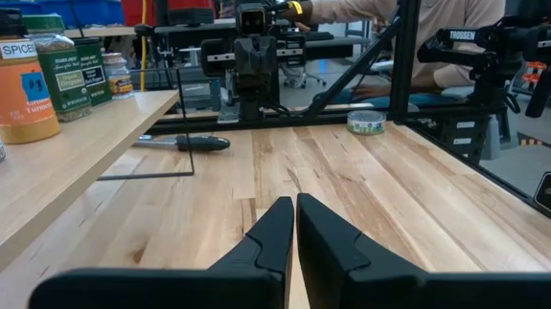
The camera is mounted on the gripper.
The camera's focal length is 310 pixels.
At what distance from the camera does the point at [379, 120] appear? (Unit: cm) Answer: About 69.7 cm
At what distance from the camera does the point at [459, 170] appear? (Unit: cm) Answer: About 51.7 cm
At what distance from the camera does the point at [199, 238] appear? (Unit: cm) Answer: About 37.0 cm
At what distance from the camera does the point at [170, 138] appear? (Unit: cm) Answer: About 69.4 cm
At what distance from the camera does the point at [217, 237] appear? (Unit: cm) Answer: About 36.9 cm
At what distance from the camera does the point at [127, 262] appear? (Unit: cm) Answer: About 33.4 cm
